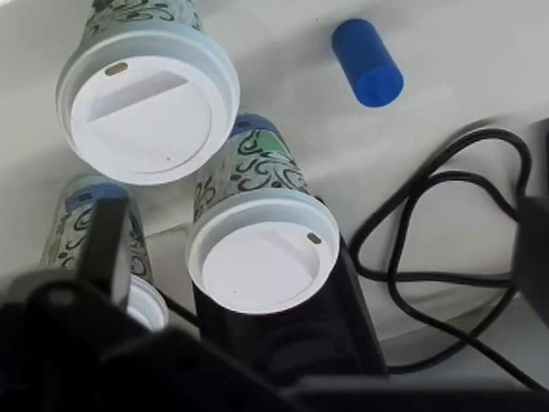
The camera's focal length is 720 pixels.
Planning a pinch grasp: is the blue cylinder at [368, 64] narrower than the 1.2 cm finger gap? Return a boolean.
false
Any idea how far the round white plastic lid at [144, 294] is from the blue cylinder at [368, 64] in cm? Reply in plain English.
Around 19.2 cm.
What's the depth of the blue cylinder at [368, 64] in this frame in cm? Reply in plain English.
I'd estimate 42.6 cm.
